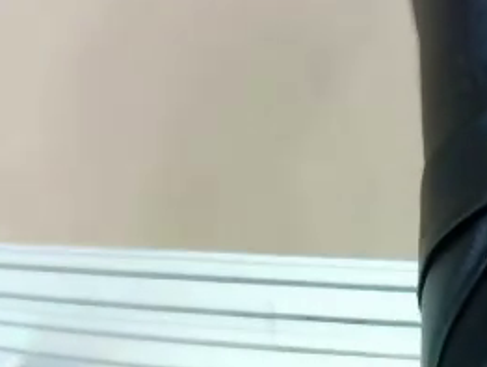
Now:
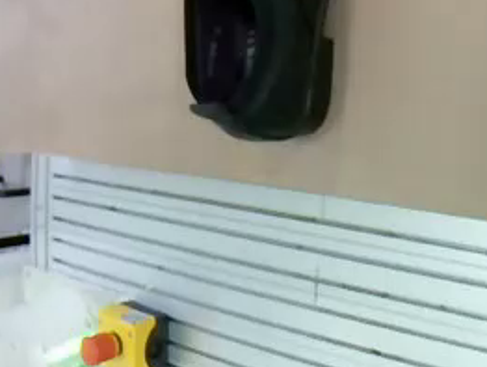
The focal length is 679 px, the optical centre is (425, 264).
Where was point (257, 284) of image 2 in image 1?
[185, 330]
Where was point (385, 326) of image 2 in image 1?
[369, 356]
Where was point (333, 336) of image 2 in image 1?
out of view
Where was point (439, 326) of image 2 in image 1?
hidden
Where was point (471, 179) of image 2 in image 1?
out of view
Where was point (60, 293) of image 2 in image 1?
out of view
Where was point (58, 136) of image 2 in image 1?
out of view
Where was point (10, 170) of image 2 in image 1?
out of view
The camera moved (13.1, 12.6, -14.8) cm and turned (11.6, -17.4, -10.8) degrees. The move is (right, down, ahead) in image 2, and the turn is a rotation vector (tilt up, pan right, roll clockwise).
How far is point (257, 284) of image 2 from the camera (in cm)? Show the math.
Same point in image 1: (185, 330)
Lens distortion: too large to triangulate
Depth by eye ≈ 72.0 cm
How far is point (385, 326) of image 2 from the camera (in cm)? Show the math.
Same point in image 1: (369, 356)
Lens distortion: small
With the camera's turn undone = (369, 356) rotated by (-11.6, 17.4, 10.8) degrees = (548, 512)
Disparity in y = 512 − 326 = 186 px
Pixels from centre = 512 − 264 = 248 px
Depth = (focal length × move down − pixels from centre × move ahead) / disparity = (679 × 12.6 − 248 × (-14.8)) / 186 = (8555.4 − (-3670.4)) / 186 = 12225.8 / 186 = 65.7 cm
